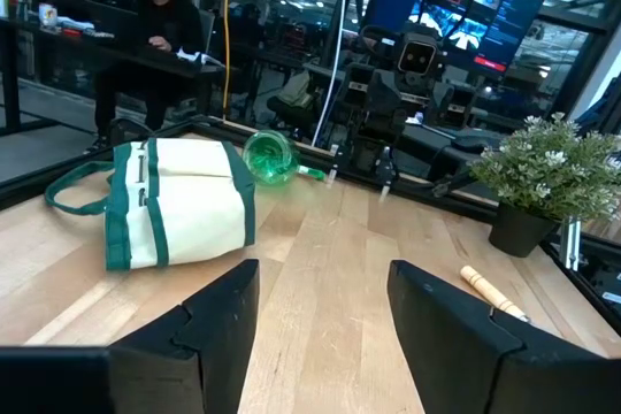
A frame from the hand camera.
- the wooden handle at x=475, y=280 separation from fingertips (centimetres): 44.2
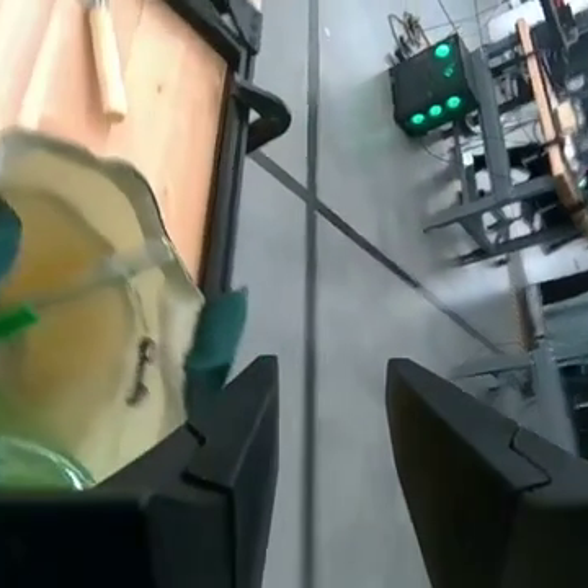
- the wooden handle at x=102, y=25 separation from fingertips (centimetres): 38.8
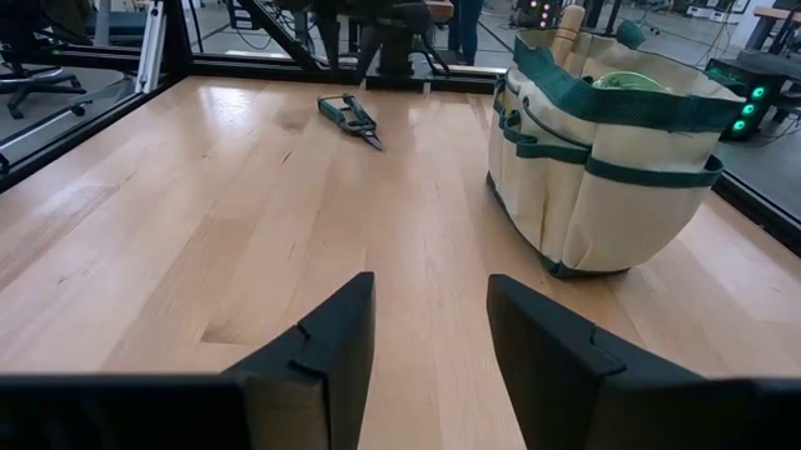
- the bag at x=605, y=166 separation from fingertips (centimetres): 18.5
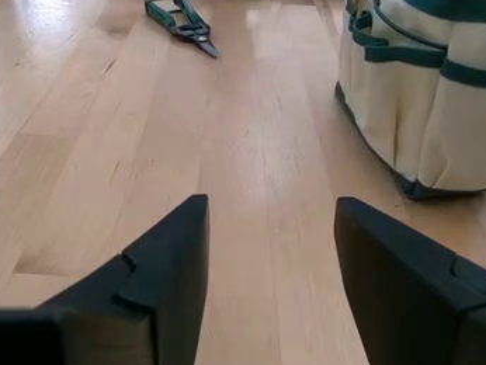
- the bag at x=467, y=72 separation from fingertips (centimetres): 19.0
